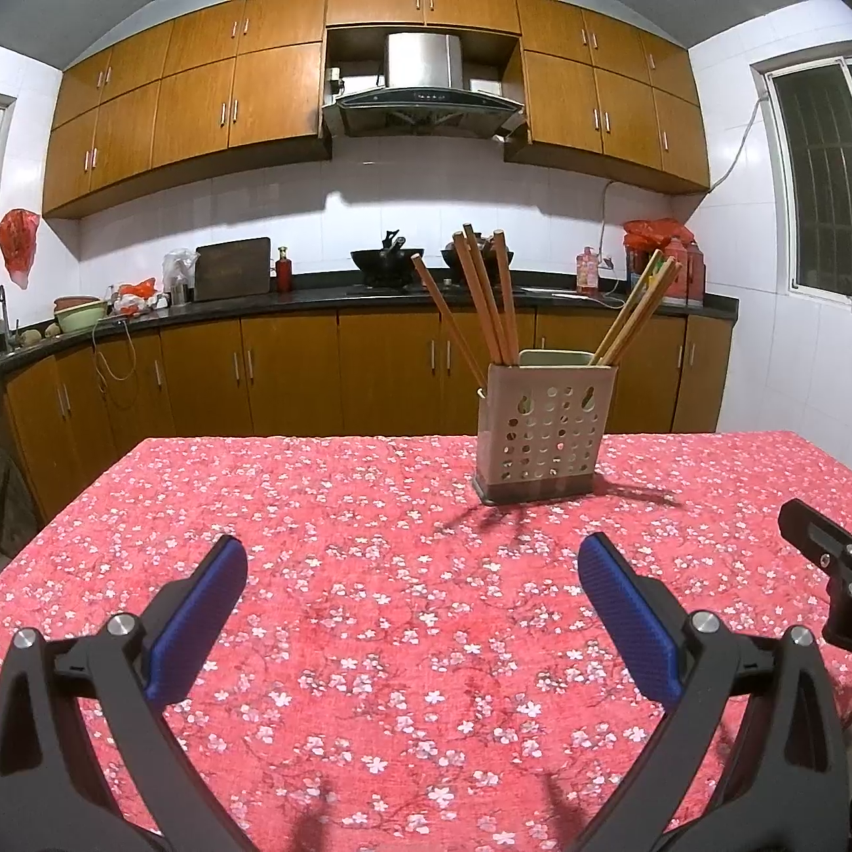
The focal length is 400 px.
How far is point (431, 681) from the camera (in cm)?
20.9
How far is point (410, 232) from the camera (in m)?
1.84
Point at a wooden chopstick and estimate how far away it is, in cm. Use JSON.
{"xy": [515, 344], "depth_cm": 32.7}
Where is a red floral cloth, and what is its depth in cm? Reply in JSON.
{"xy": [413, 670], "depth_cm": 21.7}
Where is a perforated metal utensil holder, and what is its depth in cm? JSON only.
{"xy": [544, 409], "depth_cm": 36.4}
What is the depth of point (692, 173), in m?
1.44
